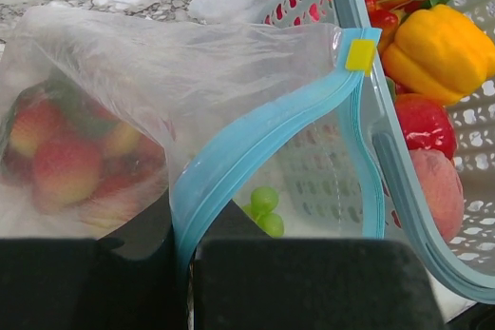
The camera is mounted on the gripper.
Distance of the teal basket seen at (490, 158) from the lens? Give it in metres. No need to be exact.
0.35 m
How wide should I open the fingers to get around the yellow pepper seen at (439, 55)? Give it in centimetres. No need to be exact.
8 cm
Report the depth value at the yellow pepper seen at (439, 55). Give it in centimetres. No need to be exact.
31 cm
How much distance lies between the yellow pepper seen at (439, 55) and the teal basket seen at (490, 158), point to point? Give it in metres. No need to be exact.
0.12 m
